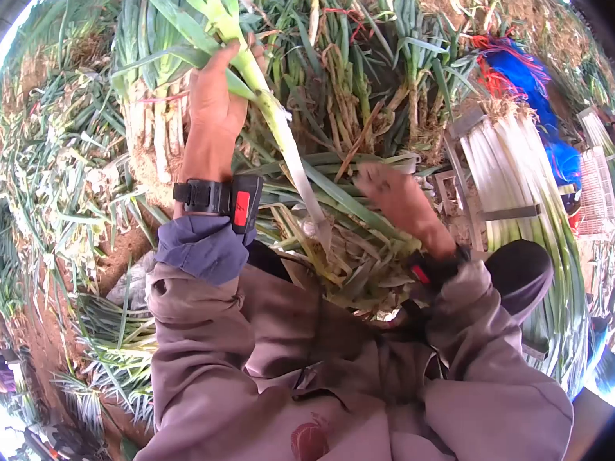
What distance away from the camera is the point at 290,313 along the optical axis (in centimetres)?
35.0

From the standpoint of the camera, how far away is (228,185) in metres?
0.259

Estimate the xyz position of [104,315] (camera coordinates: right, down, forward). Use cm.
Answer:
(-89.0, 38.3, 73.3)

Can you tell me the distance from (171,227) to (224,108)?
147 mm

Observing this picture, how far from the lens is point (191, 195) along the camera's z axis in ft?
0.782

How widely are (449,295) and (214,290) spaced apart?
0.316 m

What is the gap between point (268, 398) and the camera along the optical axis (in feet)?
0.722

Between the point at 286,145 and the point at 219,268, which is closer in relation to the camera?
the point at 219,268

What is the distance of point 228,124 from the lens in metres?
0.249

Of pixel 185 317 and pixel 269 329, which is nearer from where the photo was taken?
pixel 185 317

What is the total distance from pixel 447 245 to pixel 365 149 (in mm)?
525

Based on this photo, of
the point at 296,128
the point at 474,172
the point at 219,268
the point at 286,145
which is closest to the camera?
the point at 219,268

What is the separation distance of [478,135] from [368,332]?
57.9 cm

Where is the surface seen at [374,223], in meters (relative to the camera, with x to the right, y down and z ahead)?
(0.165, -0.016, 0.572)

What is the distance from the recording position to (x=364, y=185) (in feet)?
1.207

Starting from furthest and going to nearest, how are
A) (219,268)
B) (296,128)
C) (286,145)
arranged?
(296,128)
(286,145)
(219,268)

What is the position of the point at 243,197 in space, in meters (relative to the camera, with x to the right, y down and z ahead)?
(-0.071, -0.037, 0.260)

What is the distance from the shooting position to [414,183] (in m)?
0.326

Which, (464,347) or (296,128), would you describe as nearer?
(464,347)

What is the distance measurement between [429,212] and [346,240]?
27.5 cm

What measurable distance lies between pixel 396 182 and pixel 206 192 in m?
0.256

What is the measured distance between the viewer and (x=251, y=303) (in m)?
0.326

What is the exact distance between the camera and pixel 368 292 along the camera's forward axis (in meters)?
0.578
